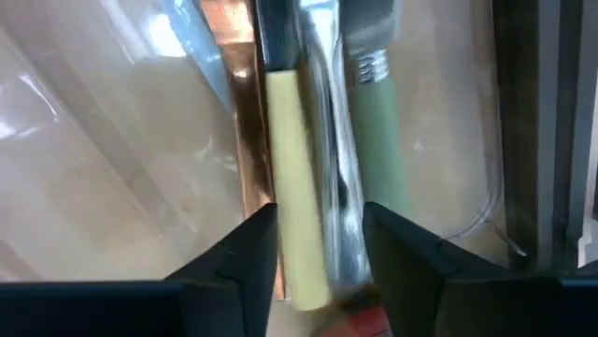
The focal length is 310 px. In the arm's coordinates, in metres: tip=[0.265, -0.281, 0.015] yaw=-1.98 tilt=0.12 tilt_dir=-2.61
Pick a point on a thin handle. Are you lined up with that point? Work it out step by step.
Thin handle: pixel (300, 225)
Spot straight below the gripper: (326, 217)
Offset right in the picture ≈ -0.009 m
Offset up in the picture ≈ -0.003 m
Picture right, in the arm's axes = (cos(yaw), sin(yaw)) = (cos(-1.98), sin(-1.98)) = (-0.398, -0.917)
Picture up, in the arm's axes = (-sin(yaw), cos(yaw)) = (0.917, -0.398)
Move = offset right · picture right + offset up · picture up = -0.009 · (-0.398, -0.917) + (-0.003) · (0.917, -0.398) = (0.001, 0.009) m
Goal = tip + move = (0.265, -0.281) + (0.001, 0.009) = (0.266, -0.272) m
Distance to move = √(0.001² + 0.009²) = 0.009 m
Lined up (within 0.02 m)? 0.009 < 0.02, so yes
